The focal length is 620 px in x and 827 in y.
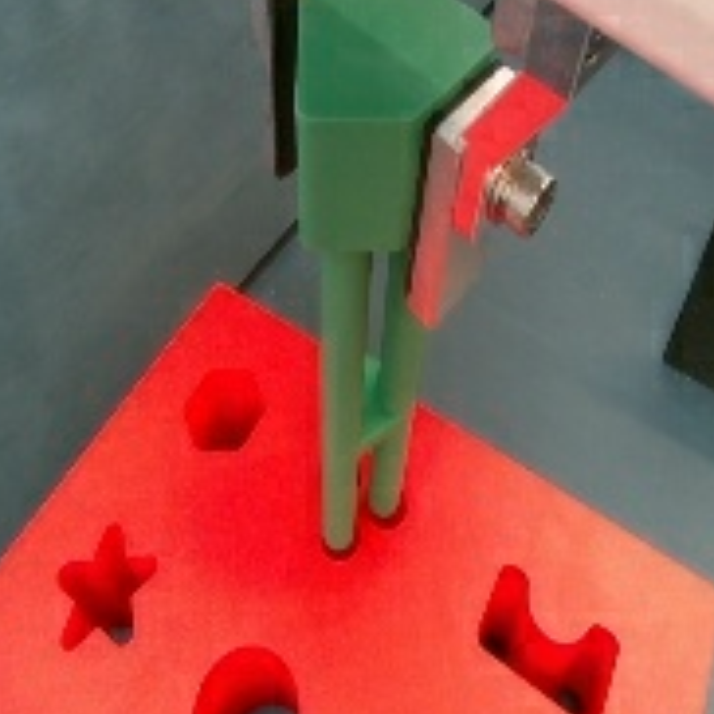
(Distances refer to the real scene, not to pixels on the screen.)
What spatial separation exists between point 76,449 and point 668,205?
358 mm

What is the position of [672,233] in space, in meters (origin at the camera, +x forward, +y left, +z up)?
(0.373, -0.188, 0.056)

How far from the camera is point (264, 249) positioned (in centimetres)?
36.7

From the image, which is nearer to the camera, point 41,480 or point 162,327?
point 41,480

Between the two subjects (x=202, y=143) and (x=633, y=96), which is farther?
(x=633, y=96)

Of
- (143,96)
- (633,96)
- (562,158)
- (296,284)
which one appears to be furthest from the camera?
(633,96)

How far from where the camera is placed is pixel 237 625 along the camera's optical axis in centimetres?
21.6

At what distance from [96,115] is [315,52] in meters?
0.238

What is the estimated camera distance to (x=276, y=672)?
0.223 metres

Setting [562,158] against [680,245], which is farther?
[562,158]

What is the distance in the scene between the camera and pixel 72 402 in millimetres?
299

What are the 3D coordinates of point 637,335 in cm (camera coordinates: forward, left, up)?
(33.7, -15.0, 0.9)

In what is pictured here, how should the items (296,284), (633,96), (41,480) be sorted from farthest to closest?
1. (633,96)
2. (296,284)
3. (41,480)

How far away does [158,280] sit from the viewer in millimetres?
327

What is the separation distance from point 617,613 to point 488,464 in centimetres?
5.8

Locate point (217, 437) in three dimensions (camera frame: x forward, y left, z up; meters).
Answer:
(0.290, 0.066, -0.029)

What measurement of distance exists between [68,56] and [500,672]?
0.294 meters

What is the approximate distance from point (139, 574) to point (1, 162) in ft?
0.549

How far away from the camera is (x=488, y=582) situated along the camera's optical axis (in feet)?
0.724

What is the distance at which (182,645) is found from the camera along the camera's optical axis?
0.213 meters

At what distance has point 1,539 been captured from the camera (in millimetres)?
278

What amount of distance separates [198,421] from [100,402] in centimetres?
6.8

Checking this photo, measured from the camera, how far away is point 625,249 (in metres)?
0.368
